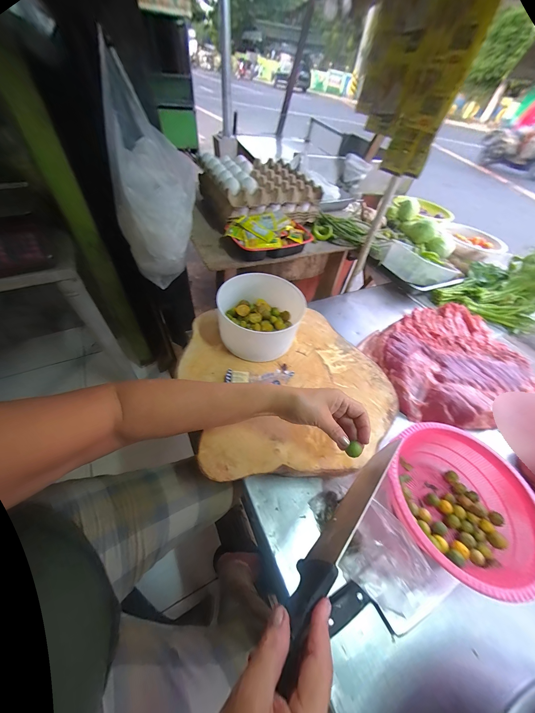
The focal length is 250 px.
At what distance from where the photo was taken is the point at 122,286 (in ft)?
3.497

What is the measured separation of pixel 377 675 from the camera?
32.5cm

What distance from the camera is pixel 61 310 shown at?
1291mm

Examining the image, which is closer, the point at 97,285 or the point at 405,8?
the point at 405,8

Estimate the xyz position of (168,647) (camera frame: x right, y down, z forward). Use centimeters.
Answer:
(-14.1, 41.7, 35.5)

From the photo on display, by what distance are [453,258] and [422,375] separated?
0.708 m

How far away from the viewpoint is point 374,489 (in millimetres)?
304

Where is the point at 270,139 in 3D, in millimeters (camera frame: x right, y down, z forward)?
(19, -1481, 1690)

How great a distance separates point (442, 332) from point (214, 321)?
619 mm

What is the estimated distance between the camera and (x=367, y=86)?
1.895ft

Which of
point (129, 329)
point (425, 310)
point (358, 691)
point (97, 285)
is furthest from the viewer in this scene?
point (129, 329)

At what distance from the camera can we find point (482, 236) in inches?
41.60

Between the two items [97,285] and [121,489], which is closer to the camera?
[121,489]

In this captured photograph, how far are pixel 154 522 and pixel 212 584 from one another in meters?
0.649

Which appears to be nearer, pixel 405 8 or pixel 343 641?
pixel 343 641

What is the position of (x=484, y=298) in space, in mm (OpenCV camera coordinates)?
(704, -188, 805)

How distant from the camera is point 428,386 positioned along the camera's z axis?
0.583 metres

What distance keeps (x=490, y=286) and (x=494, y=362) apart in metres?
0.372

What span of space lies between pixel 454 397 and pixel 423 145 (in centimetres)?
53.8

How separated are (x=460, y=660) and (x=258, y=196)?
0.960 m

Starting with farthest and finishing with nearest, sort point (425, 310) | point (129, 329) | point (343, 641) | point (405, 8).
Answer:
point (129, 329), point (425, 310), point (405, 8), point (343, 641)

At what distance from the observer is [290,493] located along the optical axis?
0.446 metres

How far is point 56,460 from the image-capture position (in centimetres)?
24.2
